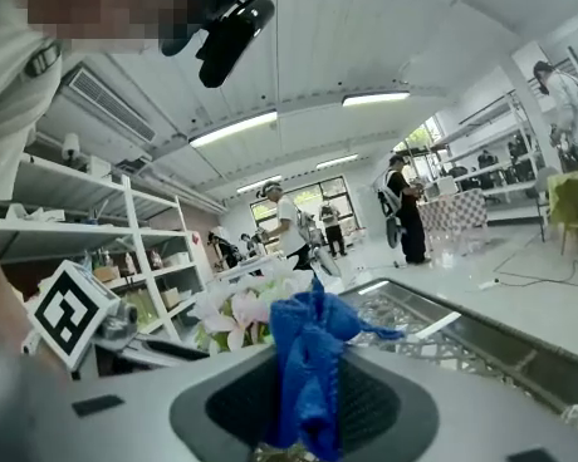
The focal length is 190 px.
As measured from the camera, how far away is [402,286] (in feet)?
1.40

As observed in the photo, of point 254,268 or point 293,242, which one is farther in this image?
point 293,242

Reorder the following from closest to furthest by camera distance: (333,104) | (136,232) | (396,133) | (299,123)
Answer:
1. (136,232)
2. (333,104)
3. (299,123)
4. (396,133)

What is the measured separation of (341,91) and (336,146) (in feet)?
6.23

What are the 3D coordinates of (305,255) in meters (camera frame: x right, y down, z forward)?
(0.173, 0.250, 1.911)

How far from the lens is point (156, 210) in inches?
93.07

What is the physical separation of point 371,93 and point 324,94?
71.1 centimetres

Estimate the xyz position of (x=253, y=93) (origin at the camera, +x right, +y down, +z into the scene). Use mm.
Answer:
(-502, -1854, 2285)

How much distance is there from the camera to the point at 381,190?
90.07 inches

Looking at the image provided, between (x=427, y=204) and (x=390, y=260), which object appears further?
(x=390, y=260)

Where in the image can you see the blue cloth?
[303, 364]

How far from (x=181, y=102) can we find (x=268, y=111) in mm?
1087

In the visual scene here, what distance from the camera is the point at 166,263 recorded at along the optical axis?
6.582ft

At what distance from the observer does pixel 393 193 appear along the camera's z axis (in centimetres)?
217.3

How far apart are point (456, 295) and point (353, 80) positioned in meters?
3.14

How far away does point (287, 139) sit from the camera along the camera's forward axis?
3766 mm

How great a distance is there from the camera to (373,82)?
2.49 m

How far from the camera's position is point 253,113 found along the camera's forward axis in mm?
2620
